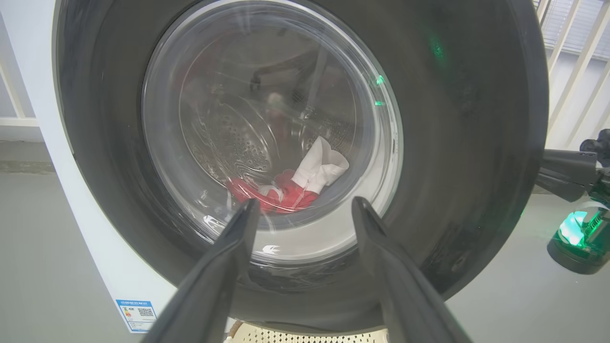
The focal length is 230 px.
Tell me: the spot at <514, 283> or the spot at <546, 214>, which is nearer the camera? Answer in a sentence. I'd say the spot at <514, 283>.
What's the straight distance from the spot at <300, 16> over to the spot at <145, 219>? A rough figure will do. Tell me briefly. 34 cm or so.
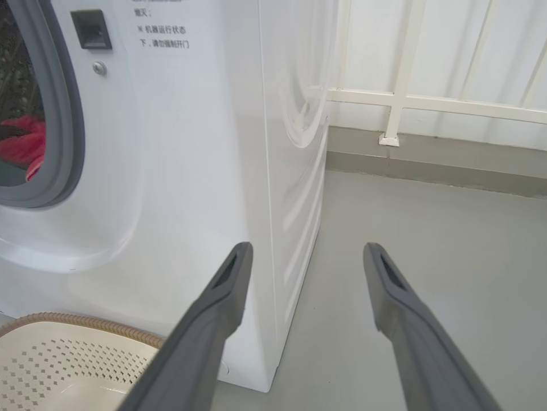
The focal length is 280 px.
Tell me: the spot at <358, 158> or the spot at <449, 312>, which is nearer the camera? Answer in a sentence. I'd say the spot at <449, 312>.
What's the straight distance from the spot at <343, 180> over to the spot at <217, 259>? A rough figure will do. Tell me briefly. 81 cm or so.
